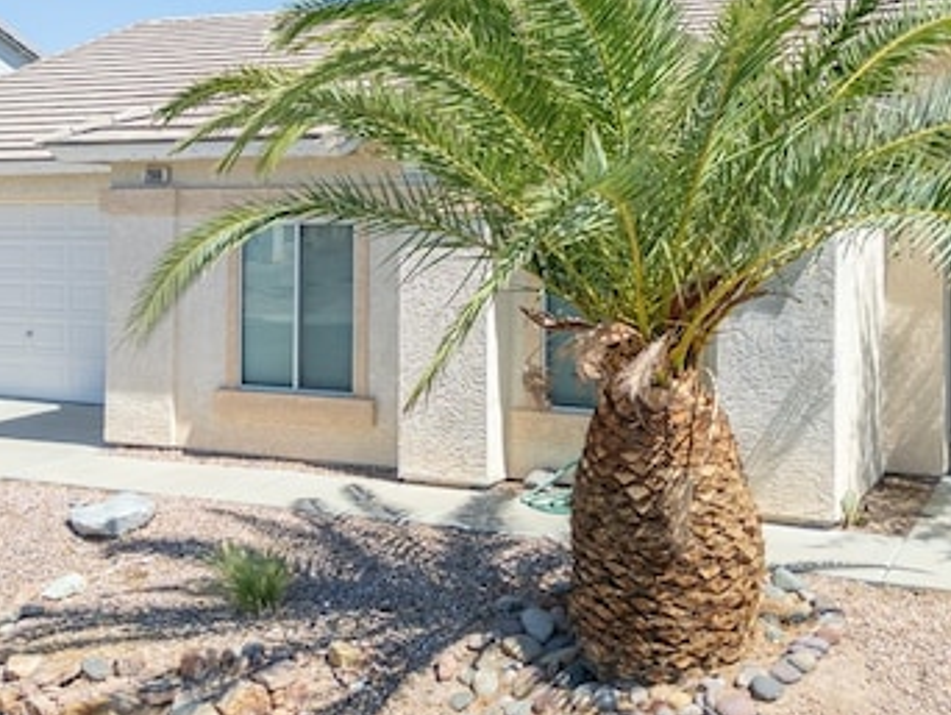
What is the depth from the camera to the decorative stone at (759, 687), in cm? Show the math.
Edge pixels: (741, 680), (776, 701)
Real span across the view ≈ 24.2 cm
Span in pixels = √((776 - 741)² + (701 - 680)²) = 41 px
Focal length ≈ 1060 px
Depth = focal length × real span / span in pixels = 1060 × 24.2 / 41 = 625.7 cm
